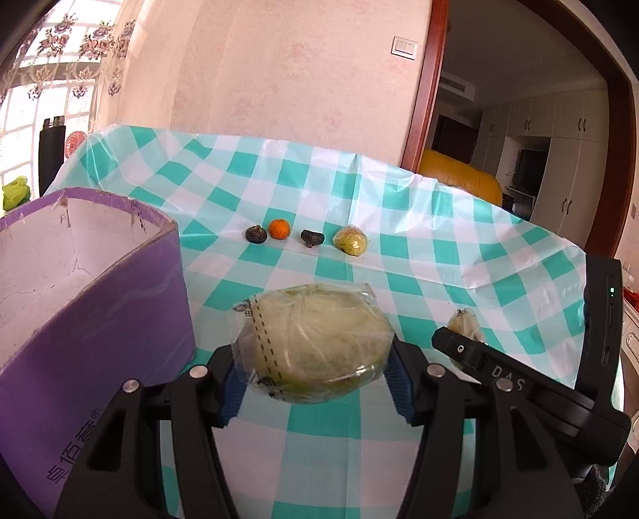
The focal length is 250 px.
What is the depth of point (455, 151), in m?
3.704
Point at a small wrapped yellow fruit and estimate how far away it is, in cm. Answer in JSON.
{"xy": [350, 240], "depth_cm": 43.0}
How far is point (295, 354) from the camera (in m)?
0.088
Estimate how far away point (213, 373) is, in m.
0.076
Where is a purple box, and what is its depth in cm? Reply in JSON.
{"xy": [120, 319], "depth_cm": 9.5}
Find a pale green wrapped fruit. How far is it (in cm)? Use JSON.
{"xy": [316, 343], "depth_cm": 9.2}
